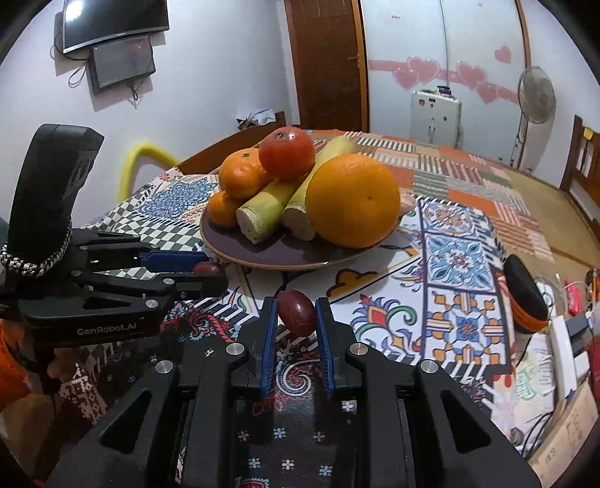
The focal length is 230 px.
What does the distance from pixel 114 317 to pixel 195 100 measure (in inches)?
68.70

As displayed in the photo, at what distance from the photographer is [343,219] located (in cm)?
13.3

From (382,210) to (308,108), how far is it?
112.96 inches

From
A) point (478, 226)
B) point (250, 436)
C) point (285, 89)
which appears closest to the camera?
point (250, 436)

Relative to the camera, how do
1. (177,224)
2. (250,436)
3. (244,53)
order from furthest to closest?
(244,53) > (177,224) > (250,436)

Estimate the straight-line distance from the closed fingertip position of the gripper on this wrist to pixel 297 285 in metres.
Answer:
0.040

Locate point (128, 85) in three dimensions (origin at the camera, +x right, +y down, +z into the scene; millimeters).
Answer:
(-924, -922, 800)

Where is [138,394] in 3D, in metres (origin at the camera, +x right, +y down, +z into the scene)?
(-0.047, 0.044, 0.048)

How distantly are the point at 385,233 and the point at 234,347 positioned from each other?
0.112 metres

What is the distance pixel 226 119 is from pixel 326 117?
4.340 feet

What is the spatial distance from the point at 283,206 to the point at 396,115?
1998mm

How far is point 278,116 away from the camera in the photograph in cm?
123.9

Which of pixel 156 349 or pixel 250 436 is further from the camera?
pixel 156 349

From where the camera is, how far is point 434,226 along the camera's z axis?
0.202 m

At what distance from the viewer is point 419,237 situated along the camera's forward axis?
7.61 inches

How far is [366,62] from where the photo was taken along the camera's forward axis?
1.383 metres

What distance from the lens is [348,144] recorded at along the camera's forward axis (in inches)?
8.15

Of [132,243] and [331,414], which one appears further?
[132,243]

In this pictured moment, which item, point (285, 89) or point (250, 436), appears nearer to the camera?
point (250, 436)

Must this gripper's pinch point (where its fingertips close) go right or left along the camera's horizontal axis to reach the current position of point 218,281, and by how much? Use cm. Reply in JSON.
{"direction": "left", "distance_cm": 5.4}

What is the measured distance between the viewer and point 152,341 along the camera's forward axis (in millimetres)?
137

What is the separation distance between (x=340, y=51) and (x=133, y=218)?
2691 mm

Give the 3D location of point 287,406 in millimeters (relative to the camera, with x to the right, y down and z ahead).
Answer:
(-3, 83, 103)

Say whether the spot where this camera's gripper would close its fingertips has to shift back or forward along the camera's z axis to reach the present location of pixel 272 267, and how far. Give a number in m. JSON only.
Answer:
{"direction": "forward", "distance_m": 0.020}

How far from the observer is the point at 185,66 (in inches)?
43.08

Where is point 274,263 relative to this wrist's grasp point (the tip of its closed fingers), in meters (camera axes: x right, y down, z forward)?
(-0.014, -0.027, 0.027)

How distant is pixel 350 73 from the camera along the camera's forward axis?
6.328 ft
